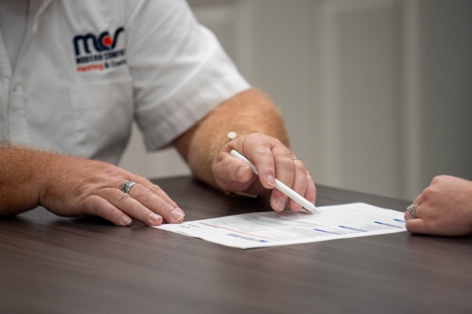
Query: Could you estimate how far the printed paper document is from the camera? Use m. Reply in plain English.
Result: The z-distance from the camera to the printed paper document is 1.19 metres.
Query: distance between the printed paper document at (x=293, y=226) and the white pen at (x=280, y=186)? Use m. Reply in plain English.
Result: The direct distance between the printed paper document at (x=293, y=226) and the white pen at (x=280, y=186) works out to 0.09 metres.
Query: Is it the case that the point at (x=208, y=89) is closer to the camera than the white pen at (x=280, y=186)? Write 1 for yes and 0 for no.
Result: 0
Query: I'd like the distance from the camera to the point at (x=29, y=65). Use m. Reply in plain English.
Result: The point at (x=29, y=65) has a depth from the camera of 1.64 metres.
